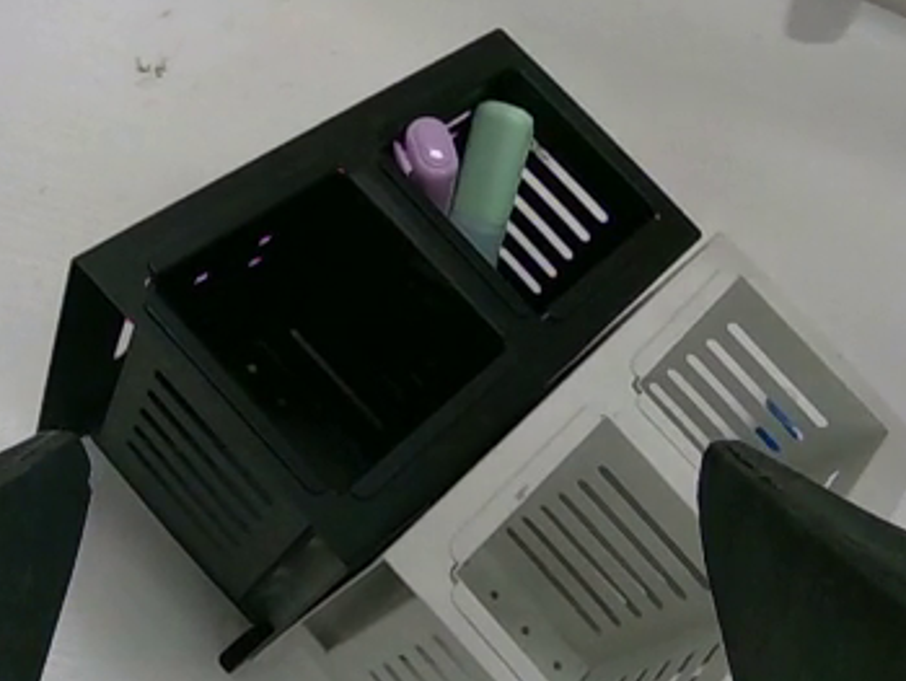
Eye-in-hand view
Relative to my fingers, the green highlighter at (495, 169) is on my right.
Measured against the claw, the black box at (164, 441) lies left.
Projected onto the approach axis, the distance from the fingertips to the green highlighter at (495, 169) comes to 189mm.
The fingertips would draw level with the white slatted box at (640, 545) after a forward move of 71mm.
For alignment with the white slatted box at (640, 545), the direction of travel is right.
In the left-right direction, the pink highlighter at (430, 167) is displaced from the claw by 7mm right.
Only counting the approach direction, the black box at (164, 441) is forward of the fingertip plane by 87mm.
